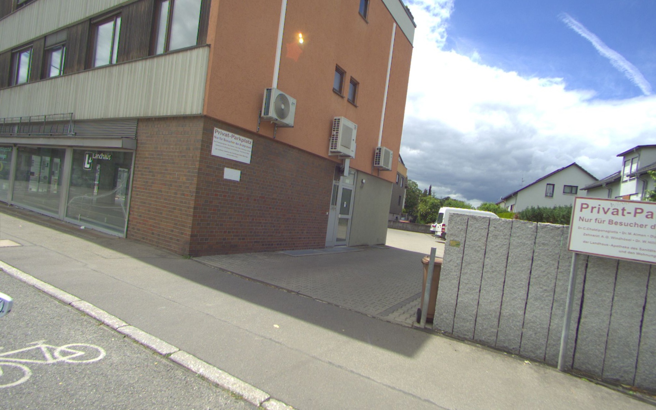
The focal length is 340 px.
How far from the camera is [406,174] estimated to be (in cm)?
5980

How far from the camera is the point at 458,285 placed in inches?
178

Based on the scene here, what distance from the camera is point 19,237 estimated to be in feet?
25.1

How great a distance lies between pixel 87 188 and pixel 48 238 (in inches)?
150

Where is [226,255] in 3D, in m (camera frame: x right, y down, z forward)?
(-2.49, 0.97, 8.15)

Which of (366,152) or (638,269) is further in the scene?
(366,152)

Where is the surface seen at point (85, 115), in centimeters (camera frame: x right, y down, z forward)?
(-715, -277, 988)

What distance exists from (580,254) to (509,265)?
0.74 meters

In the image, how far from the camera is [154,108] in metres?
8.06

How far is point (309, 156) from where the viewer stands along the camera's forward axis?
10.6 meters

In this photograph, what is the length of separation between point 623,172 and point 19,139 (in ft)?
125

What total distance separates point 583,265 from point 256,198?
698 centimetres

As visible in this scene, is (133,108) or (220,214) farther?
(133,108)

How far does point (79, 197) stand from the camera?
410 inches

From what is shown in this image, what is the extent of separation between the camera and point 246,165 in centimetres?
842

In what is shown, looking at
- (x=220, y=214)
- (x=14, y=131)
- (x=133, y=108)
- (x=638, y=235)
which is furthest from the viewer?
(x=14, y=131)

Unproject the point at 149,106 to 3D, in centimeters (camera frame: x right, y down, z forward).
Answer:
(-436, -252, 816)

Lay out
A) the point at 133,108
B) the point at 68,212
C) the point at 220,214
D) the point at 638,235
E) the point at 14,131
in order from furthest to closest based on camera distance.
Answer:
the point at 14,131, the point at 68,212, the point at 133,108, the point at 220,214, the point at 638,235

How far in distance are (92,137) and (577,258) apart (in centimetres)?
1173

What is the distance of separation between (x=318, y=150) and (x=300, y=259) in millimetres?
3551

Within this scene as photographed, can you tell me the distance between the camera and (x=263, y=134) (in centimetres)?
860

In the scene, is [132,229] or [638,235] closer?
[638,235]

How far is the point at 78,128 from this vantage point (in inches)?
407
